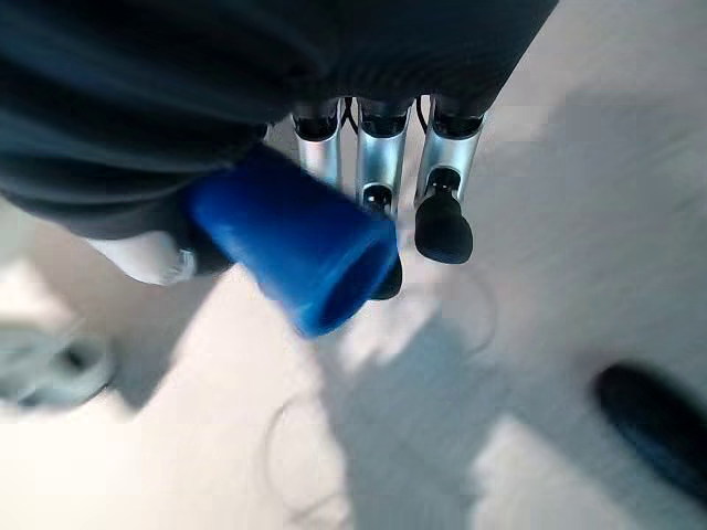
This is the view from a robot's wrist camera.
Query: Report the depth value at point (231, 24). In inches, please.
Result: 1.9 in
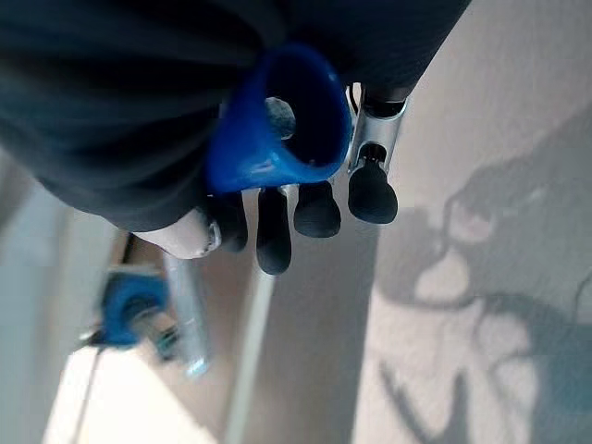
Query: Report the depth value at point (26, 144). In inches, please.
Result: 2.0 in
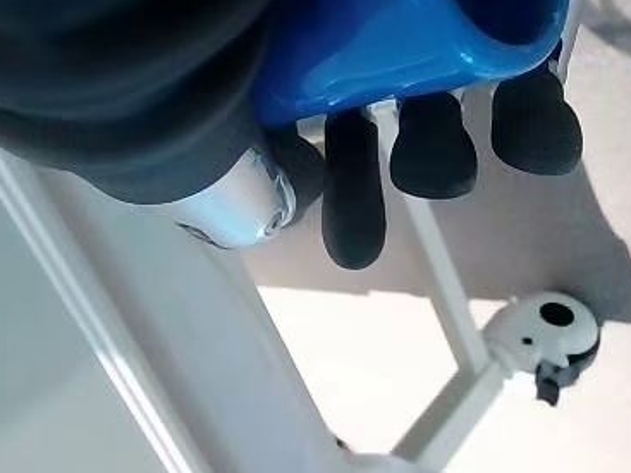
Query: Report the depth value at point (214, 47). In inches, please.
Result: 2.3 in
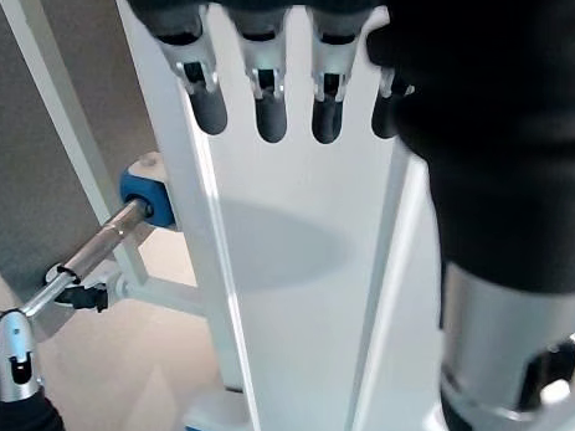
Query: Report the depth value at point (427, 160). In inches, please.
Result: 2.4 in
